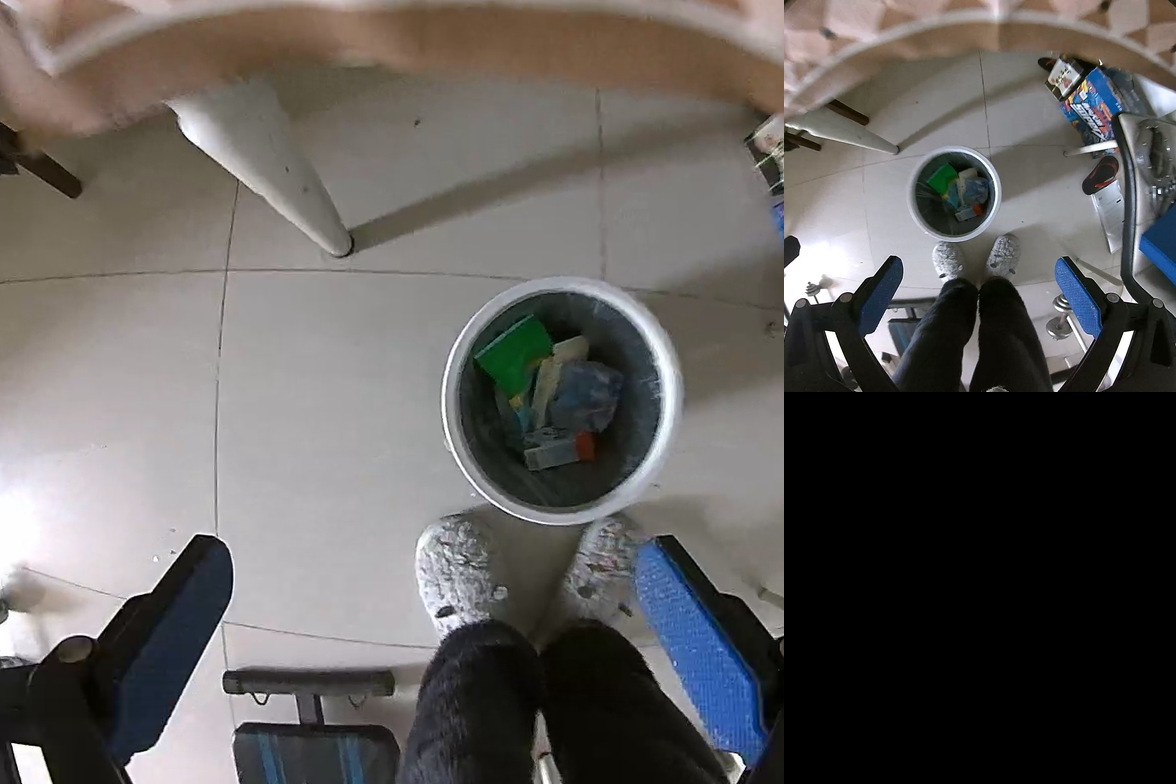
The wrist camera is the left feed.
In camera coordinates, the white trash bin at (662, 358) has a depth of 0.478 m.
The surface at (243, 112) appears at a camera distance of 0.319 m.
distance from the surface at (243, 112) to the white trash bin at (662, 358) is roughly 0.445 m
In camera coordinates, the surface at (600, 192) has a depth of 0.735 m.
